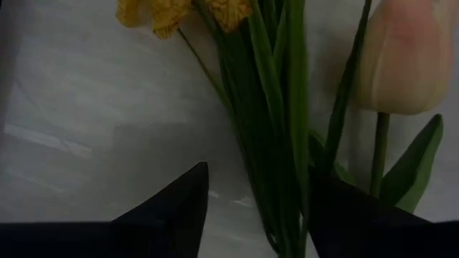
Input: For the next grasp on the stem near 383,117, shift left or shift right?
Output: Right.
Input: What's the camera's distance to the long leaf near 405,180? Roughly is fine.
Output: About 0.10 meters.
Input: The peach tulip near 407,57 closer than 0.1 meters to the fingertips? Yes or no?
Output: Yes.
